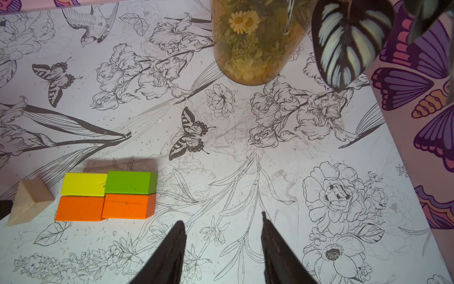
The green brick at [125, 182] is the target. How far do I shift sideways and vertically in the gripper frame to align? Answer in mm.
Left: 141 millimetres / down: 66 millimetres
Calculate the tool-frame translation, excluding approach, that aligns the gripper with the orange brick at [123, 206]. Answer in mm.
Left: 139 millimetres / down: 88 millimetres
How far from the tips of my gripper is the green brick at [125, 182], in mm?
193 millimetres
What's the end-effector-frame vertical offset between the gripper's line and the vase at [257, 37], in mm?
Up: 105 millimetres
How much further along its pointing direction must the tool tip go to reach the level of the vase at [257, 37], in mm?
182 millimetres
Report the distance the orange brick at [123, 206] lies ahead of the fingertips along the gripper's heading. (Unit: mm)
95 millimetres
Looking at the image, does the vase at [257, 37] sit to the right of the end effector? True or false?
True
